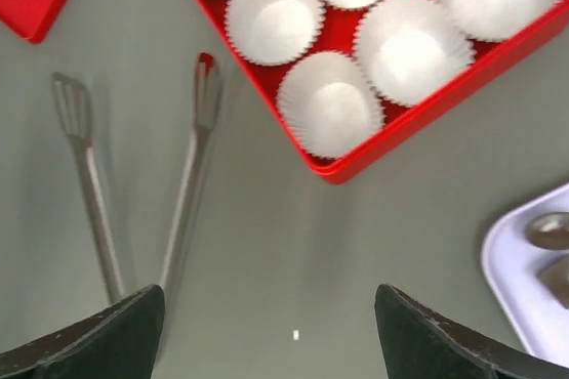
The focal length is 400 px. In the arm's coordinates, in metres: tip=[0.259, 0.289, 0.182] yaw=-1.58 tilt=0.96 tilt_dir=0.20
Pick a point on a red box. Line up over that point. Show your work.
Red box: at (498, 56)
Going straight down, the gripper lands at: (334, 276)
Error right in the image ≈ 0.105 m
Error up in the image ≈ 0.129 m
Image right, in the arm's axes = (cos(yaw), sin(yaw)) = (cos(-1.58), sin(-1.58)) = (-0.009, -1.000)
Image up, in the arm's axes = (-sin(yaw), cos(yaw)) = (1.000, -0.009)
Move = error right * image right + error up * image up = 0.105 * (-0.009, -1.000) + 0.129 * (1.000, -0.009) = (0.128, -0.106) m
New position = tip + move = (0.259, 0.289) + (0.128, -0.106) = (0.387, 0.183) m
Length of the move = sqrt(0.128^2 + (-0.106)^2) = 0.166 m
Already lined up (within 0.02 m)? 0.166 >= 0.02, so no
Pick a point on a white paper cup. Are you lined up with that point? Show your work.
White paper cup: at (412, 50)
Going straight down, the gripper lands at: (334, 276)
Error right in the image ≈ 0.060 m
Error up in the image ≈ 0.158 m
Image right, in the arm's axes = (cos(yaw), sin(yaw)) = (cos(-1.58), sin(-1.58)) = (-0.009, -1.000)
Image up, in the arm's axes = (-sin(yaw), cos(yaw)) = (1.000, -0.009)
Move = error right * image right + error up * image up = 0.060 * (-0.009, -1.000) + 0.158 * (1.000, -0.009) = (0.157, -0.061) m
New position = tip + move = (0.259, 0.289) + (0.157, -0.061) = (0.416, 0.228) m
Length of the move = sqrt(0.157^2 + (-0.061)^2) = 0.168 m
Lined up (within 0.02 m)? 0.168 >= 0.02, so no
